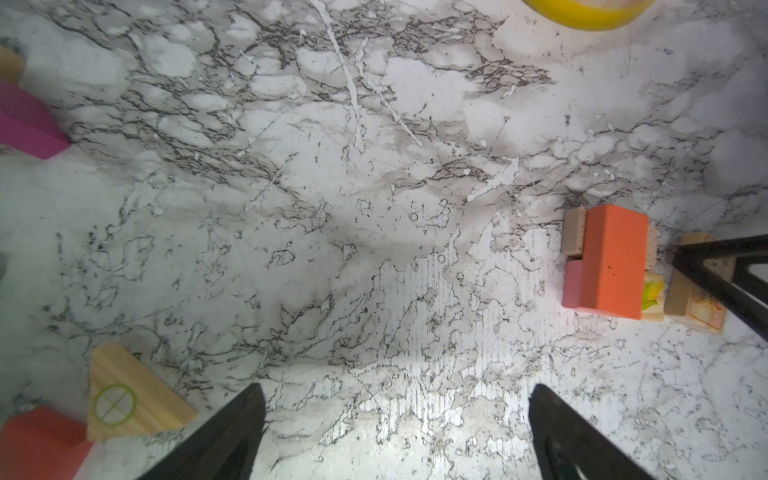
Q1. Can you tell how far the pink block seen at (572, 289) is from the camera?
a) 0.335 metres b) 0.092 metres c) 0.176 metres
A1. c

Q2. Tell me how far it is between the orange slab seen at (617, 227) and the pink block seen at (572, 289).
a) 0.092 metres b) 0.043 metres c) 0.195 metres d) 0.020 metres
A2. b

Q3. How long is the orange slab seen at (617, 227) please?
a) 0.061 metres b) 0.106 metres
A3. a

